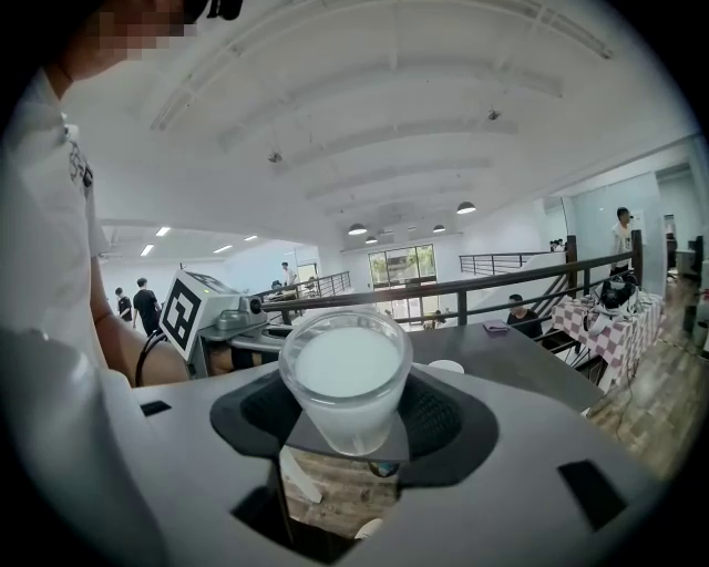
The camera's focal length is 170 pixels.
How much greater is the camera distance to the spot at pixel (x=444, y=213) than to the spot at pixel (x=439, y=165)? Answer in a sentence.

The extra depth of the spot at pixel (x=444, y=213) over the spot at pixel (x=439, y=165) is 260 centimeters.

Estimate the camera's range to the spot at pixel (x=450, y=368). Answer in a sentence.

The distance from the camera to the spot at pixel (x=450, y=368) is 60 centimeters.

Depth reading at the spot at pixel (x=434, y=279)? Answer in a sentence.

Along the camera's viewing axis, the spot at pixel (x=434, y=279) is 765 centimeters out.

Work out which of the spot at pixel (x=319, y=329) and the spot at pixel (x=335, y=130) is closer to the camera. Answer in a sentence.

The spot at pixel (x=319, y=329) and the spot at pixel (x=335, y=130) differ in depth, and the closer of them is the spot at pixel (x=319, y=329).

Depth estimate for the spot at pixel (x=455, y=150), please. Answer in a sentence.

The distance between the lens and the spot at pixel (x=455, y=150) is 310 centimeters.

